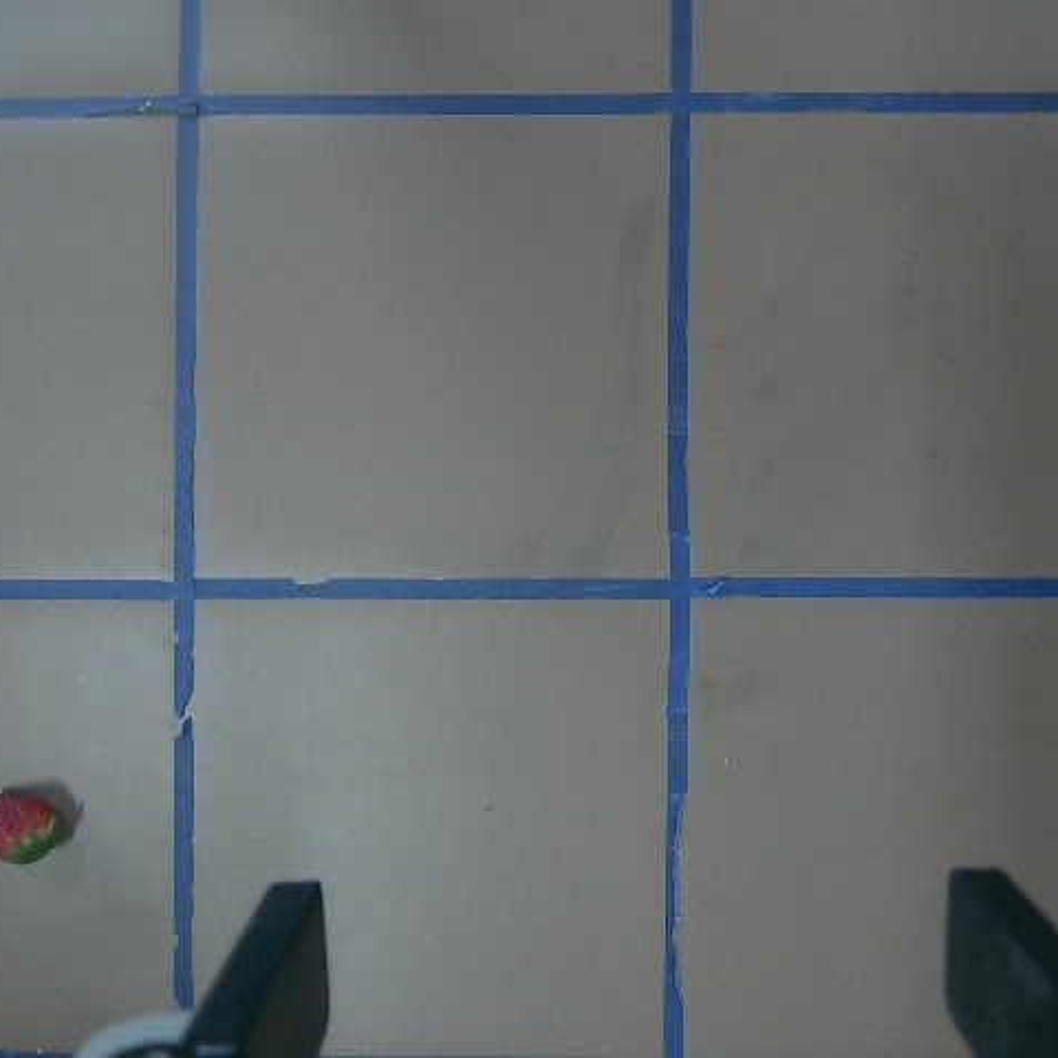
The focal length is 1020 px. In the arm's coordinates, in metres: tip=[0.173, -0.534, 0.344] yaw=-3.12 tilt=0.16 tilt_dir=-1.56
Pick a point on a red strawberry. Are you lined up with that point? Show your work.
Red strawberry: pixel (23, 821)
Spot straight below the gripper: (585, 686)
Gap right in the image ≈ -0.269 m
Gap up in the image ≈ -0.057 m
Image right, in the arm's axes = (cos(yaw), sin(yaw)) = (cos(-3.12), sin(-3.12)) = (-1.000, -0.022)
Image up, in the arm's axes = (-sin(yaw), cos(yaw)) = (0.022, -1.000)
Move = gap right × image right + gap up × image up = -0.269 × (-1.000, -0.022) + (-0.057) × (0.022, -1.000) = (0.268, 0.063) m
Goal = tip + move = (0.173, -0.534) + (0.268, 0.063) = (0.441, -0.471) m
Distance to move = √(0.268² + 0.063²) = 0.275 m
Lined up (within 0.02 m)? 0.275 ≥ 0.02, so no
